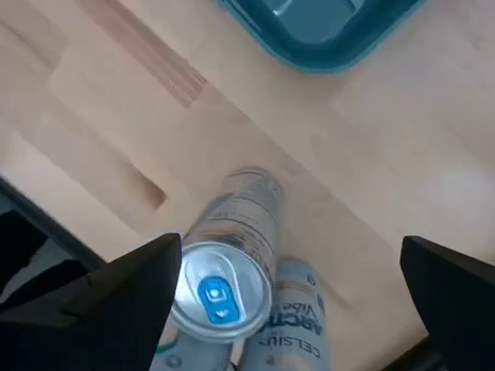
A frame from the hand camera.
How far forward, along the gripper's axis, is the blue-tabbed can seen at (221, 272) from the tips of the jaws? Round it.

About 3 cm along the axis.

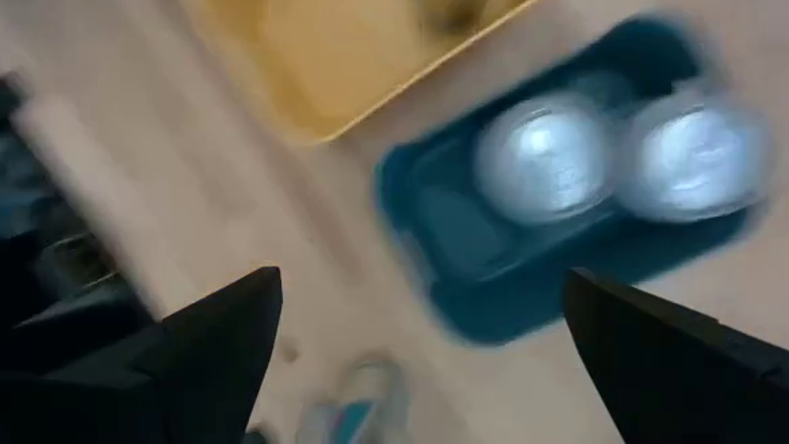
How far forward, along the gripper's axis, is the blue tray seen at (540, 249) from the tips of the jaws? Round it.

About 21 cm along the axis.

